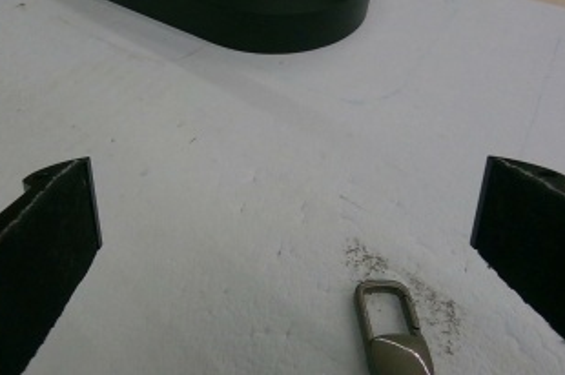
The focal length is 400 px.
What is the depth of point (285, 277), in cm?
16.2
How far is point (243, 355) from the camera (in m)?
0.14
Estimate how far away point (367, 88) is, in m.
0.24
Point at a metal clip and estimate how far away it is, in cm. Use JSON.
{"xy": [396, 352], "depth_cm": 13.7}
